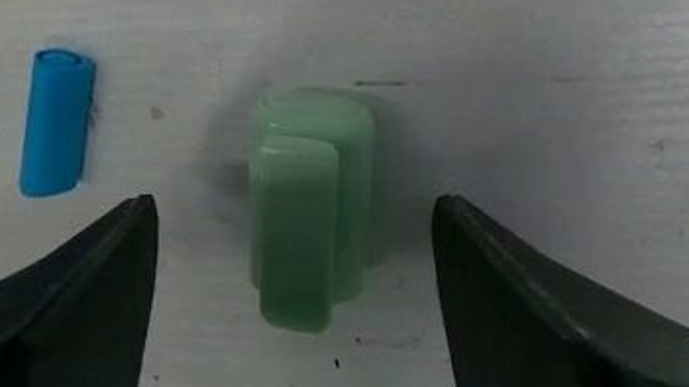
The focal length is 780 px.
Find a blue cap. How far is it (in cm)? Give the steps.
Pixel: (61, 85)
Edge pixels: (48, 195), (66, 49)
Span in pixels = sqrt((66 - 48)^2 + (195 - 49)^2) = 147 px
Real span: about 3.2 cm
Depth = focal length * real span / span in pixels = 780 * 3.2 / 147 = 17.0 cm
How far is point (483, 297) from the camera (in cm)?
11.0
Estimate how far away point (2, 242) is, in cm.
18.4
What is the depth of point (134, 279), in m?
0.12
